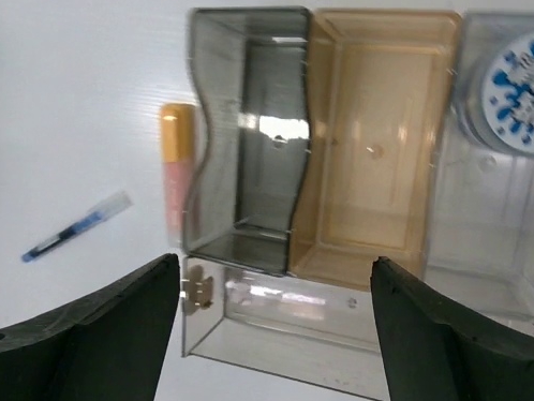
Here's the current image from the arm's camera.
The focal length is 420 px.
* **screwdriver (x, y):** can't see any screwdriver
* **containers position in the image:** <249, 15>
* **orange highlighter position in the image:** <177, 165>
* **side offset from the gripper to the blue pen @ <77, 227>:** 19 cm left
